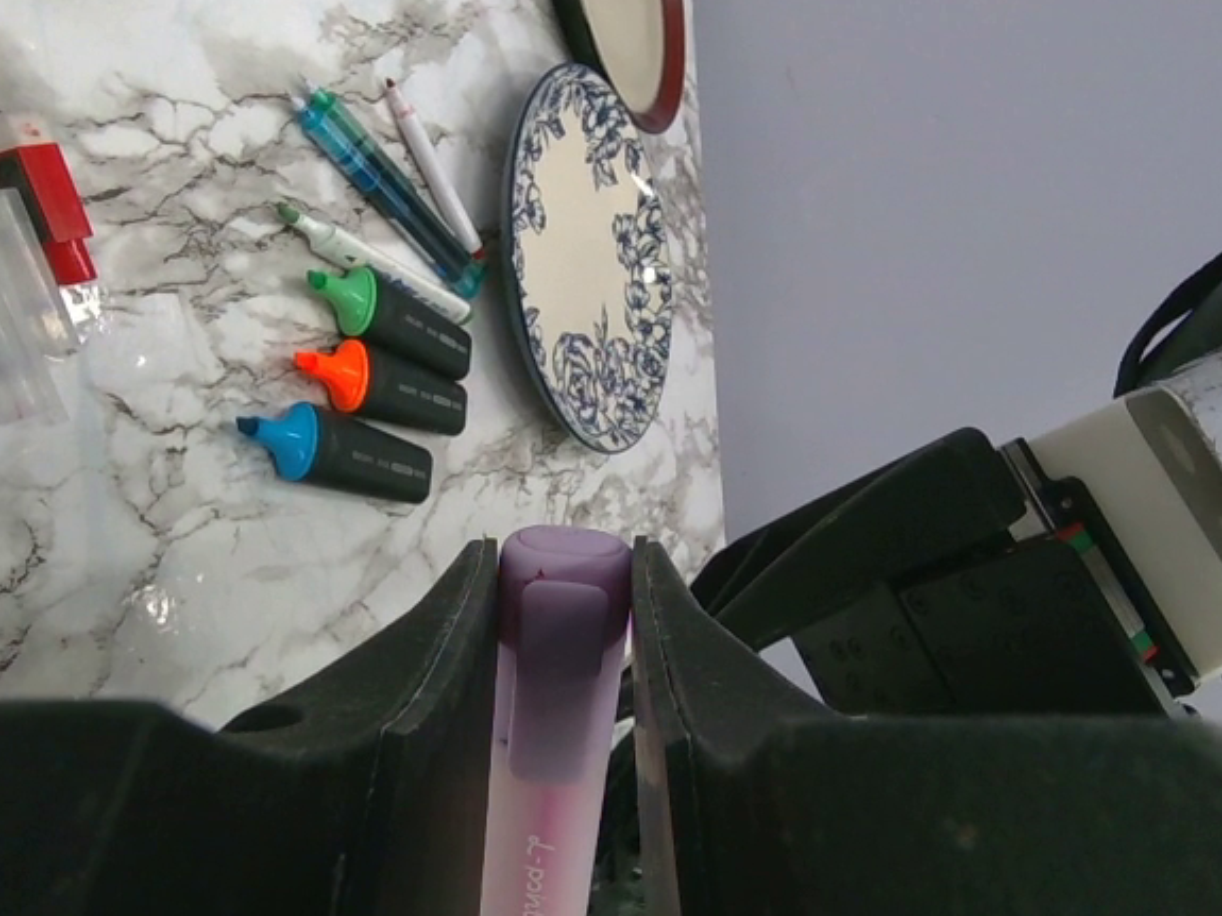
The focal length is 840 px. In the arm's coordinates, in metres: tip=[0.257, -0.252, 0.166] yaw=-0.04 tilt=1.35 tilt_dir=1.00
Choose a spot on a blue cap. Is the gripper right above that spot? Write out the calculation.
Blue cap: at (290, 436)
Where the gripper would land: (42, 564)
Gap right in the picture ≈ 0.066 m
Gap up in the picture ≈ 0.042 m
Picture right, in the arm's axes = (cos(yaw), sin(yaw)) = (cos(-0.04), sin(-0.04)) = (0.999, -0.040)
Picture up, in the arm's axes = (-sin(yaw), cos(yaw)) = (0.040, 0.999)
Move = gap right × picture right + gap up × picture up = 0.066 × (0.999, -0.040) + 0.042 × (0.040, 0.999) = (0.068, 0.039) m
New position = tip + move = (0.257, -0.252) + (0.068, 0.039) = (0.325, -0.213) m
Distance to move = √(0.068² + 0.039²) = 0.078 m
Lined up (within 0.02 m)? 0.078 ≥ 0.02, so no
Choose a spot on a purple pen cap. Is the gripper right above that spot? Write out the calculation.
Purple pen cap: at (564, 574)
Where the gripper would land: (42, 564)
Gap right in the picture ≈ -0.013 m (measured in the arm's xy plane; from this camera angle, the point appears right of the landing spot)
Gap up in the picture ≈ -0.003 m
Picture right, in the arm's axes = (cos(yaw), sin(yaw)) = (cos(-0.04), sin(-0.04)) = (0.999, -0.040)
Picture up, in the arm's axes = (-sin(yaw), cos(yaw)) = (0.040, 0.999)
Move = gap right × picture right + gap up × picture up = -0.013 × (0.999, -0.040) + (-0.003) × (0.040, 0.999) = (-0.013, -0.002) m
New position = tip + move = (0.257, -0.252) + (-0.013, -0.002) = (0.244, -0.254) m
Distance to move = √((-0.013)² + (-0.002)²) = 0.013 m
Lined up (within 0.02 m)? 0.013 < 0.02, so yes
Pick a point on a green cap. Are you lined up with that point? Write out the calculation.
Green cap: at (351, 292)
Where the gripper would land: (42, 564)
Gap right in the picture ≈ 0.091 m
Gap up in the picture ≈ 0.097 m
Picture right, in the arm's axes = (cos(yaw), sin(yaw)) = (cos(-0.04), sin(-0.04)) = (0.999, -0.040)
Picture up, in the arm's axes = (-sin(yaw), cos(yaw)) = (0.040, 0.999)
Move = gap right × picture right + gap up × picture up = 0.091 × (0.999, -0.040) + 0.097 × (0.040, 0.999) = (0.095, 0.093) m
New position = tip + move = (0.257, -0.252) + (0.095, 0.093) = (0.352, -0.159) m
Distance to move = √(0.095² + 0.093²) = 0.133 m
Lined up (within 0.02 m)? 0.133 ≥ 0.02, so no
